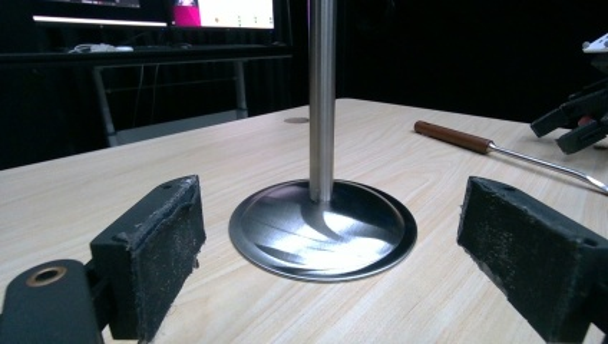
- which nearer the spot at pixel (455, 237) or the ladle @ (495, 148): the spot at pixel (455, 237)
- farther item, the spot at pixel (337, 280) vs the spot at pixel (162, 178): the spot at pixel (162, 178)
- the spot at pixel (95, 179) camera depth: 33.3 cm
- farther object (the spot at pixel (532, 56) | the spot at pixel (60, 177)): the spot at pixel (532, 56)
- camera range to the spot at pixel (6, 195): 29.9 cm
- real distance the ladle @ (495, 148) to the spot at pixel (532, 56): 39.9 cm
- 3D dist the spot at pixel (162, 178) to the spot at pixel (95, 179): 7.2 cm
